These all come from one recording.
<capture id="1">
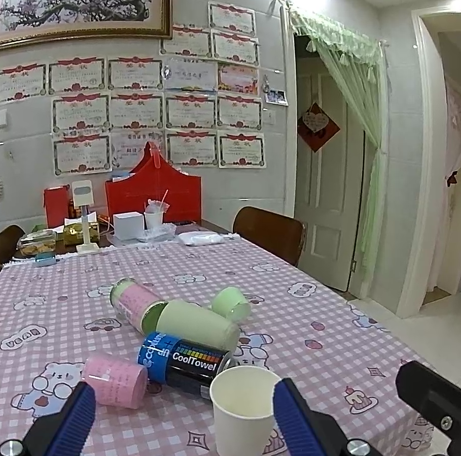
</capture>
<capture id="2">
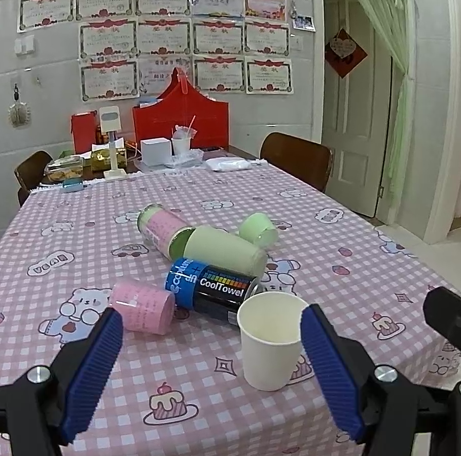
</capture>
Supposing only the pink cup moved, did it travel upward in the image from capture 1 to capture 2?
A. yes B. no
A. yes
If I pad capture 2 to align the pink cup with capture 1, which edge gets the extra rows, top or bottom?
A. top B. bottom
A. top
